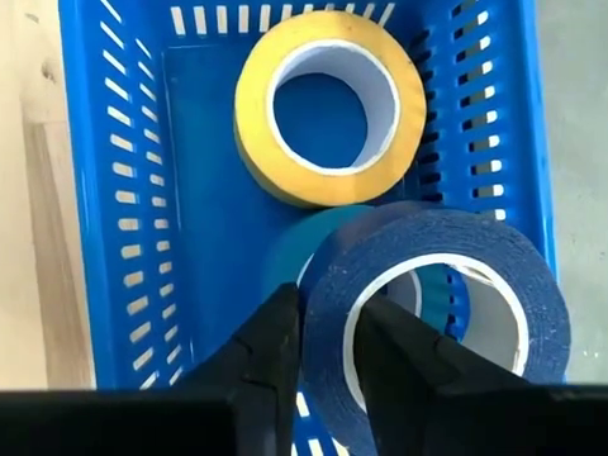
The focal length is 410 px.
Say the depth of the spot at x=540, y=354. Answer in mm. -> Around 105 millimetres.
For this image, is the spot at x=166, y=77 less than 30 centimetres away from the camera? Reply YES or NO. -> YES.
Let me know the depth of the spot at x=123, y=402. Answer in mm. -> Around 35 millimetres.
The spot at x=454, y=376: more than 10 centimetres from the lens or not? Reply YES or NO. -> NO.
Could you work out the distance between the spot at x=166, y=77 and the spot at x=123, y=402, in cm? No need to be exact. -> Around 13 centimetres.
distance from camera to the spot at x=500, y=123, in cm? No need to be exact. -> Around 11 centimetres.
